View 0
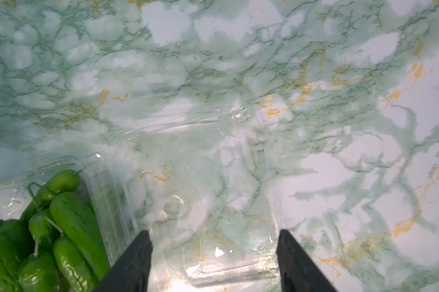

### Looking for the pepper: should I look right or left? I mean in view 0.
Left.

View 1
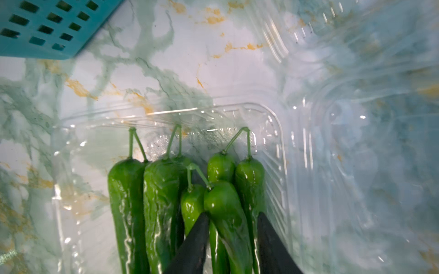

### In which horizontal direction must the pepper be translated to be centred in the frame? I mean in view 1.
Right.

